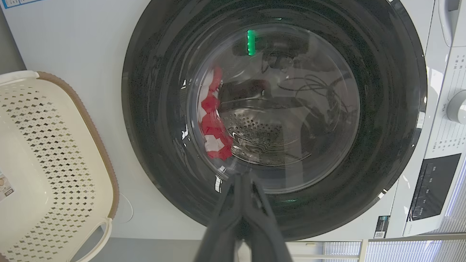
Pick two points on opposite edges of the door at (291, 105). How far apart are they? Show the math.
Real size ≈ 43.1 cm
Opposite edges: (122, 105), (424, 105)
Apparent size = 424 - 122 = 302 px
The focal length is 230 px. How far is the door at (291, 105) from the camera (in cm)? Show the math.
Distance = focal length * real size / apparent size = 230 * 43.1 / 302 = 32.8 cm
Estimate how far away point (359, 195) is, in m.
0.392
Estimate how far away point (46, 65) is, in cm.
37.6
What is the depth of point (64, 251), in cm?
35.8
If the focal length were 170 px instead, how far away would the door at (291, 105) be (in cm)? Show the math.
Distance = focal length * real size / apparent size = 170 * 43.1 / 302 = 24.3 cm
